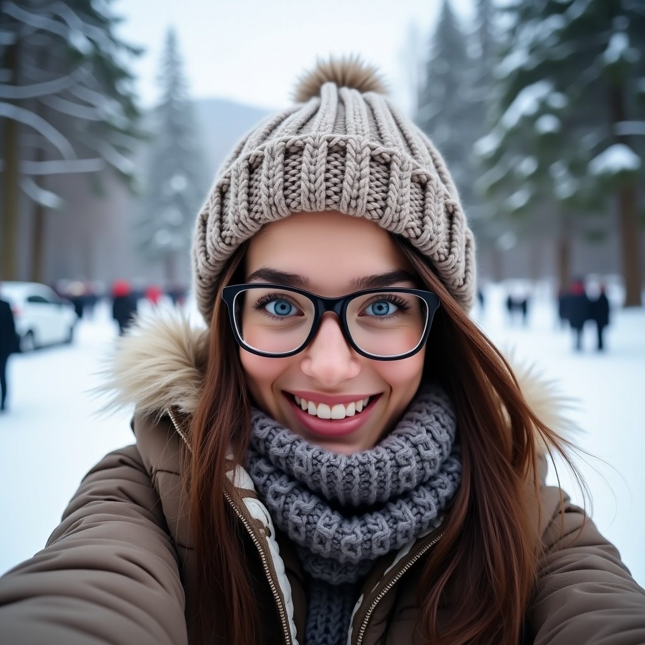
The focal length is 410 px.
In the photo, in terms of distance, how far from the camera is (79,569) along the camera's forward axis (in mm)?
963

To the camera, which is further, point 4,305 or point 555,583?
point 4,305

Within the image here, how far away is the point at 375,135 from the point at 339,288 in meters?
0.61

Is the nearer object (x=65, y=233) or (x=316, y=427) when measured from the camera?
(x=316, y=427)

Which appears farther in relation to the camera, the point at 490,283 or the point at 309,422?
the point at 490,283

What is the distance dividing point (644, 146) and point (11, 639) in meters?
17.0

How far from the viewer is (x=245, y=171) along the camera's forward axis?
149 centimetres

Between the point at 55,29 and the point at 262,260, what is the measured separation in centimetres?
1326

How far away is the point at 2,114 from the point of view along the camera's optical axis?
34.3 feet

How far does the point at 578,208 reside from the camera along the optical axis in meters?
12.4

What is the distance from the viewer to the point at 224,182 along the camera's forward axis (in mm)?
1568

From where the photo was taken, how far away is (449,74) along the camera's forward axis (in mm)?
25062

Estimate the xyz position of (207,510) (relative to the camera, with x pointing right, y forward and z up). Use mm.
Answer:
(-359, 1294, -587)

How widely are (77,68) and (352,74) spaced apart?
1321cm

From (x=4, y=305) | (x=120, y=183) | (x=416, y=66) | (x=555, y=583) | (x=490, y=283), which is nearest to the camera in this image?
(x=555, y=583)

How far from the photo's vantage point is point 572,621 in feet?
3.43

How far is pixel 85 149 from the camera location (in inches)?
570

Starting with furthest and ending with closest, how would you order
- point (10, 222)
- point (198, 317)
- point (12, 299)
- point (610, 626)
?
point (10, 222)
point (12, 299)
point (198, 317)
point (610, 626)

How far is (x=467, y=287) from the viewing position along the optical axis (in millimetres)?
1649

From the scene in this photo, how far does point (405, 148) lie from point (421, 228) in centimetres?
34

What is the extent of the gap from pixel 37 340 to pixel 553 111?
49.5 feet

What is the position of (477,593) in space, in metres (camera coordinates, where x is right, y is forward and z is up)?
(0.48, 1.29, -0.85)

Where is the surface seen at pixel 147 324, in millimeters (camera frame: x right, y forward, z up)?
(-762, 1800, -7)
